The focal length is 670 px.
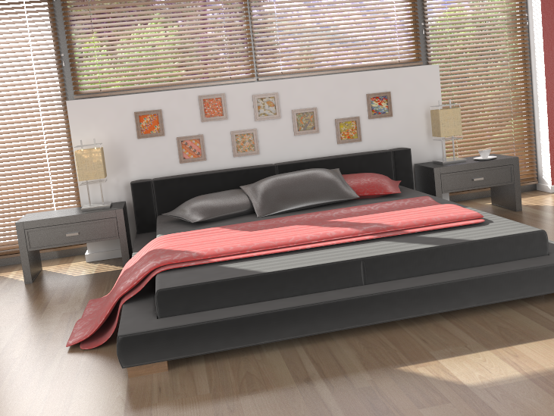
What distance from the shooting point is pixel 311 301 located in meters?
2.90

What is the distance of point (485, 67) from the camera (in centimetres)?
577

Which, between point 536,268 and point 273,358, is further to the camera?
point 536,268

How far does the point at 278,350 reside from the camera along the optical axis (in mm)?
2894

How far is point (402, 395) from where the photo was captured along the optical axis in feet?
7.71

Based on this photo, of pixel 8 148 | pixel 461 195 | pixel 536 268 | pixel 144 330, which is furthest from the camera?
pixel 461 195

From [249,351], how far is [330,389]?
0.56 meters

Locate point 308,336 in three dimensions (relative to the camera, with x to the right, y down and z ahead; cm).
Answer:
(13, 54, 288)

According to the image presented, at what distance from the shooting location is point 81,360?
3054mm

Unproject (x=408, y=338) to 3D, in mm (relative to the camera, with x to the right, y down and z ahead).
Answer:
(559, 551, 2855)

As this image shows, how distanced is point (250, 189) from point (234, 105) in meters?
0.83

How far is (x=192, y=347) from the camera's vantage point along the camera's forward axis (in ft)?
9.16

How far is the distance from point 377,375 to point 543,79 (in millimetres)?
4061

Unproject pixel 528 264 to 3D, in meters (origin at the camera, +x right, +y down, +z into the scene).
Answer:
(1.16, 0.26, 3.07)

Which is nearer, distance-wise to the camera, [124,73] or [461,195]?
[124,73]

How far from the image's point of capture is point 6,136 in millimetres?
5140

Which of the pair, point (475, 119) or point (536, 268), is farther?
point (475, 119)

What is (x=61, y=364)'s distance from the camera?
3038 millimetres

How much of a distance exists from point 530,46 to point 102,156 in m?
3.75

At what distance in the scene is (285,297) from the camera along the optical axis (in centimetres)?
299

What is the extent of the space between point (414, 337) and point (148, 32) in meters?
3.40

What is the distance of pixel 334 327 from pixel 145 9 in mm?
3303

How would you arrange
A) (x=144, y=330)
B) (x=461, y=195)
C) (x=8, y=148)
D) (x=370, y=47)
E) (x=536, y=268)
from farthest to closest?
1. (x=461, y=195)
2. (x=370, y=47)
3. (x=8, y=148)
4. (x=536, y=268)
5. (x=144, y=330)
